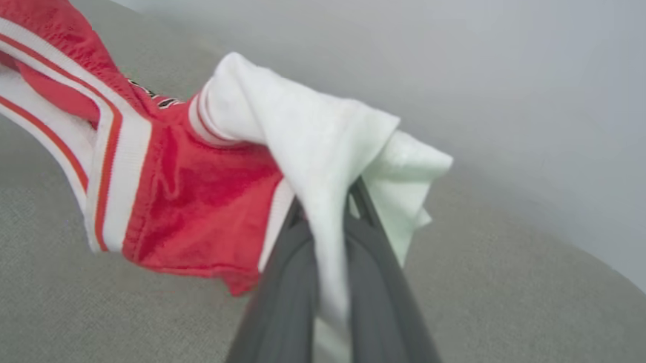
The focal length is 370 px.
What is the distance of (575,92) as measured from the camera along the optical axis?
0.47 meters

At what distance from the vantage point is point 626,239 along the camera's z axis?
22.35 inches

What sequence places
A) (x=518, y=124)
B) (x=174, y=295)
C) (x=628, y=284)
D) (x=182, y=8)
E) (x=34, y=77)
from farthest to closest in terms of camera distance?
(x=182, y=8)
(x=518, y=124)
(x=628, y=284)
(x=174, y=295)
(x=34, y=77)

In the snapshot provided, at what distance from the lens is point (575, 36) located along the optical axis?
428mm

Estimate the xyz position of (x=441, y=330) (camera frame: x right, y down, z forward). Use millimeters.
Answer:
(114, 142, 358)

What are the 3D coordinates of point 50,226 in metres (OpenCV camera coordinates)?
(-0.275, 0.045, 0.367)

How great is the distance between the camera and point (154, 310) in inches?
13.15

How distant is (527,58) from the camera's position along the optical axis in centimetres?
47.5

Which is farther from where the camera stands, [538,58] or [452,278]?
[538,58]

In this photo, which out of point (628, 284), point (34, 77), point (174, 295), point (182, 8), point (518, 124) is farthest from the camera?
point (182, 8)

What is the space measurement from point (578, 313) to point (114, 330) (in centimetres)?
46.6

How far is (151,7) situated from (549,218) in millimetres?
996

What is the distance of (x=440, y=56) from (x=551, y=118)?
18.4cm

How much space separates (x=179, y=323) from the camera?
33.1 centimetres

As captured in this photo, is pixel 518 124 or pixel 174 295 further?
pixel 518 124

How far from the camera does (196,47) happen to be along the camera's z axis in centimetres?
59.9

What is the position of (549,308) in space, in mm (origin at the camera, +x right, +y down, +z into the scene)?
(243, 136, 392)

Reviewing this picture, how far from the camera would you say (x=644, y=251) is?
562 millimetres

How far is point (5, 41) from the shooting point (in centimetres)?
16.1

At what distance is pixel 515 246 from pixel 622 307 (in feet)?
0.45

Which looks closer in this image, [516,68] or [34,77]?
[34,77]

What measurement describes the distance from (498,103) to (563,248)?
0.23 metres

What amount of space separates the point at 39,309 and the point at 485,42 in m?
0.60
